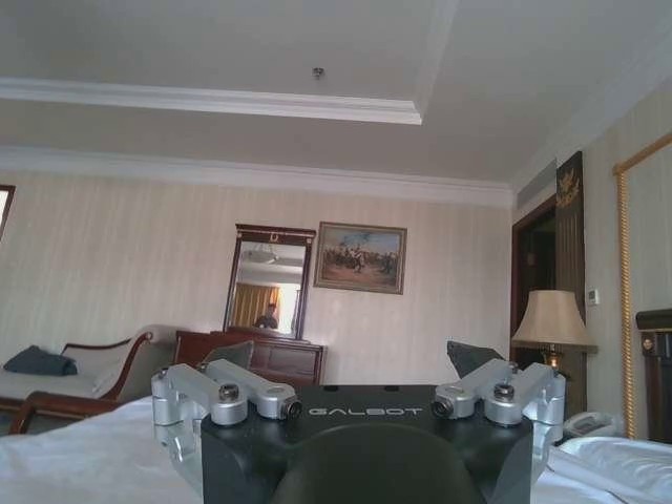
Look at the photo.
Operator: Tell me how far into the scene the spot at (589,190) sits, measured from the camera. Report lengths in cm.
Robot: 237.4
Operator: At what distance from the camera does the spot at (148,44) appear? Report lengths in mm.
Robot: 2470
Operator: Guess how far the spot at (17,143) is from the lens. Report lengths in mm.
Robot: 3823
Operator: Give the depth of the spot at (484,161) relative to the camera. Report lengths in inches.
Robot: 129.5
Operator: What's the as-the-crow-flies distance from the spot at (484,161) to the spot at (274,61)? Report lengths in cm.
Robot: 181.3
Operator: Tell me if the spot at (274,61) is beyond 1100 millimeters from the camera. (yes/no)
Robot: Yes
